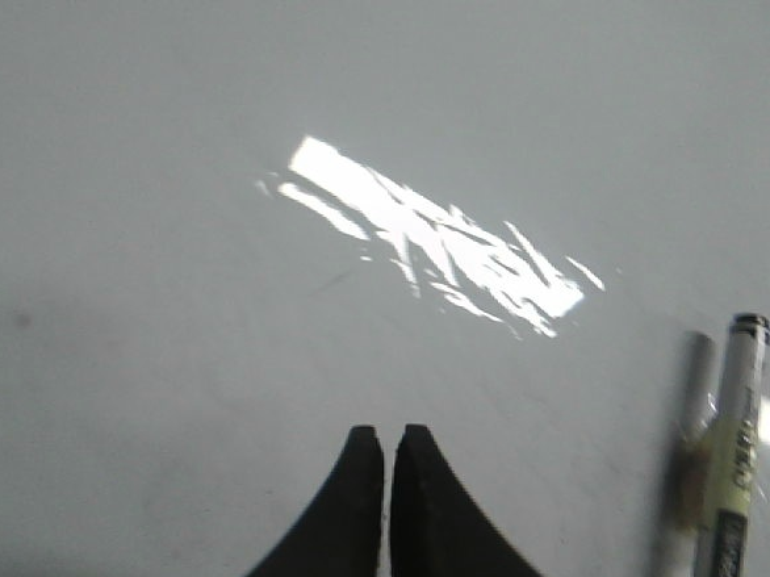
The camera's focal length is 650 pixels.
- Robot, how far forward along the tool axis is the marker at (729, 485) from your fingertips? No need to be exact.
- approximately 10 centimetres
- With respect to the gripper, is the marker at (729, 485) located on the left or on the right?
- right
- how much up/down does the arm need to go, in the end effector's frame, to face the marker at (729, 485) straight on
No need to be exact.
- 8 centimetres down
